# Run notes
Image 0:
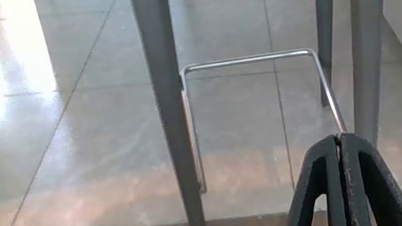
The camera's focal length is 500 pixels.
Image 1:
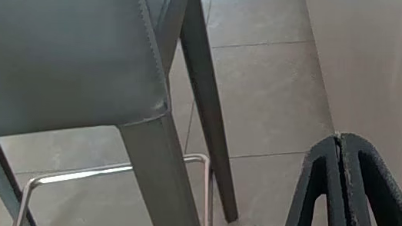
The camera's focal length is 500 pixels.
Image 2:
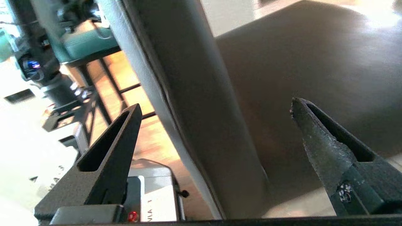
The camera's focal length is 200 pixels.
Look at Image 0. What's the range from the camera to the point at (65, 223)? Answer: The depth is 108.4 cm.
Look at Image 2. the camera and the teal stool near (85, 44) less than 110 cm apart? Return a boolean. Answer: true
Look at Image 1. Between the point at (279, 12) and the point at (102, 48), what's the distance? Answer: Straight line: 150.7 cm.
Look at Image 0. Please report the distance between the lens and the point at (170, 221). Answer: Approximately 103.3 cm.
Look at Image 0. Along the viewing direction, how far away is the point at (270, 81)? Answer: Approximately 144.1 cm.
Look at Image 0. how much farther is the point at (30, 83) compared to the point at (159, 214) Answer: By about 56.7 cm.
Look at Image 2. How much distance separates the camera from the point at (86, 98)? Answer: I'd say 62.4 cm.
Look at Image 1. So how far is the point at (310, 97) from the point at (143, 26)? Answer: Best guess: 102.6 cm.
